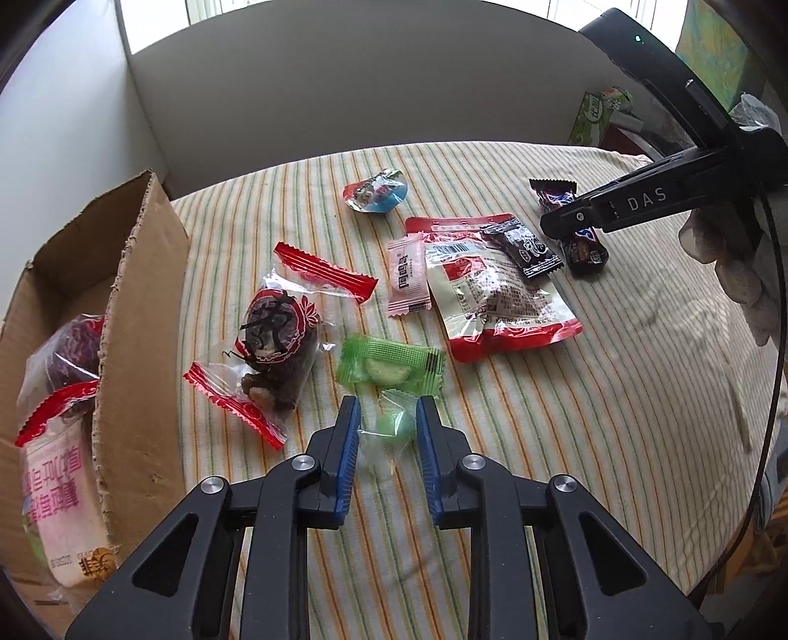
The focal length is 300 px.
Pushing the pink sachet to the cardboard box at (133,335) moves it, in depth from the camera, closer
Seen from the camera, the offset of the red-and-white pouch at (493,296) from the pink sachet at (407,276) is 40 mm to the right, 11 mm down and 16 mm back.
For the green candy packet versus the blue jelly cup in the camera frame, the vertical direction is down.
